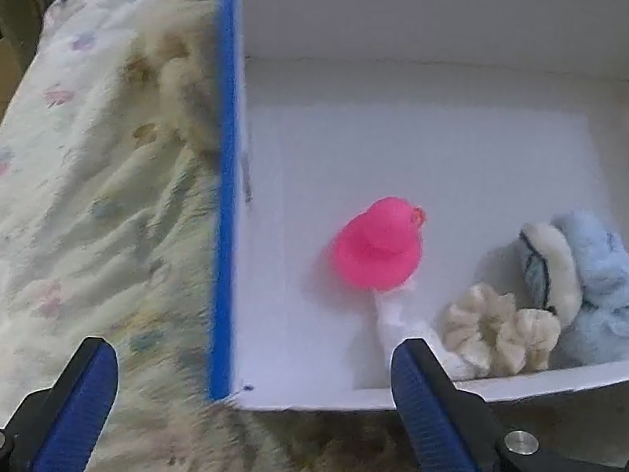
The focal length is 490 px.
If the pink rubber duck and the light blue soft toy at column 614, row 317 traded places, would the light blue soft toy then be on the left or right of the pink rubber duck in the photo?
left

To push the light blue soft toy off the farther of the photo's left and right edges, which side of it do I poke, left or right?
right

